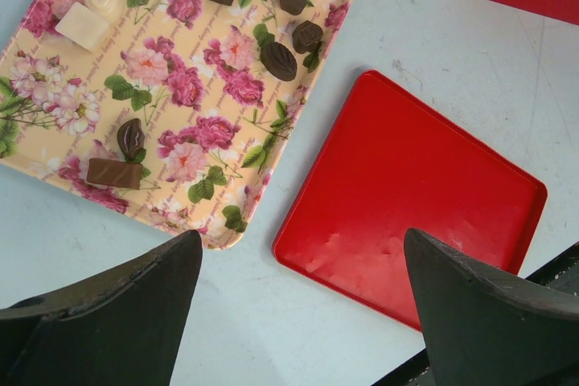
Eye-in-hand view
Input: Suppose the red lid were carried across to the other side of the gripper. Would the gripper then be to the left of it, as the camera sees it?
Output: no
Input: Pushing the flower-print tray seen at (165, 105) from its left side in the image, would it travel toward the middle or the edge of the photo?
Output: the middle
